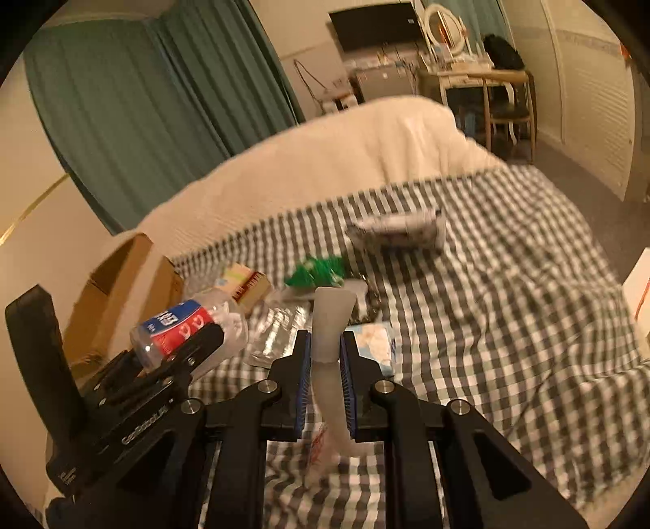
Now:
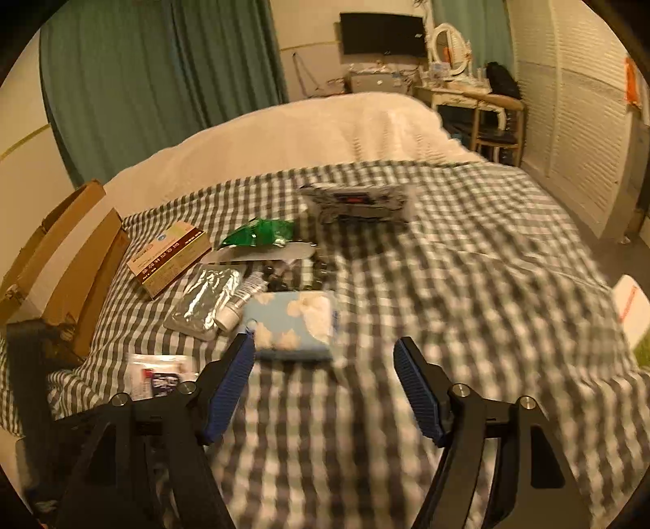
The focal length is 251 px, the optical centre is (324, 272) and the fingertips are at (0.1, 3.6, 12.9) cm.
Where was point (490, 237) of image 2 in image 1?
[511, 250]
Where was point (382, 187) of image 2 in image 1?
[416, 221]
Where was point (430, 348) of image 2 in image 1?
[466, 358]
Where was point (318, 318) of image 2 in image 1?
[380, 347]
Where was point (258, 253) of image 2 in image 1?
[318, 292]
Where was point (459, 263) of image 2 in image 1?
[486, 281]
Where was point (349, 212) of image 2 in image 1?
[390, 243]
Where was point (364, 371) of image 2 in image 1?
[418, 383]
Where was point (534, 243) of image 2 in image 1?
[549, 254]
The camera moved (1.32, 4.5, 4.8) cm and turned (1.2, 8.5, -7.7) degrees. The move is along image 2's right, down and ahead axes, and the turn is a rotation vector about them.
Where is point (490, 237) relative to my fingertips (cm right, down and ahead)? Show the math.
Match in image 1: (511, 250)
Lens distortion: too large to triangulate
Depth by eye ≈ 22.6 cm
Right of the camera ≈ 17.9 cm
Down from the camera ≈ -3.8 cm
From the fingertips = (right, down, depth) - fingertips = (17.9, -3.8, 22.6) - (0.1, 3.6, 12.9) = (17.8, -7.4, 9.7) cm
Is that point where the fingertips would close? no
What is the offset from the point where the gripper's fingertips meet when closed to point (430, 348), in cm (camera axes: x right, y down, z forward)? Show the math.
Match in image 1: (466, 358)
Lens distortion: too large to triangulate
Depth by eye ≈ 16.6 cm
Right of the camera ≈ 7.7 cm
Down from the camera ≈ 5.5 cm
From the fingertips = (right, down, depth) - fingertips = (7.7, 5.5, 16.6) - (0.1, 3.6, 12.9) = (7.6, 1.9, 3.7) cm
Is that point where the fingertips would close? no
